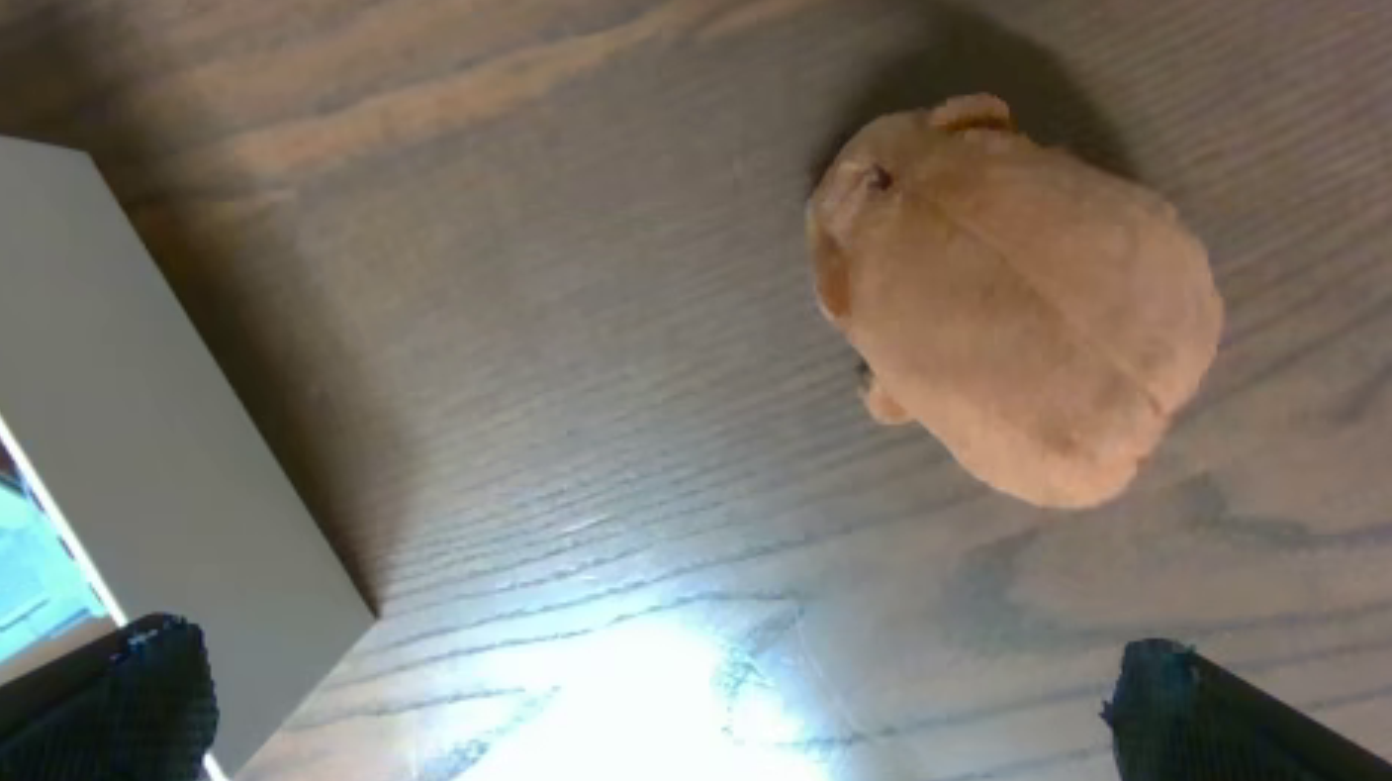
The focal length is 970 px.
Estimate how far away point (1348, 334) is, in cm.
29.5
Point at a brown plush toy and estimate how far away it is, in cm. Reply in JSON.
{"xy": [1013, 286], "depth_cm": 22.3}
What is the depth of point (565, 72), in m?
0.304
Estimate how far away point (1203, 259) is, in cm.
24.0
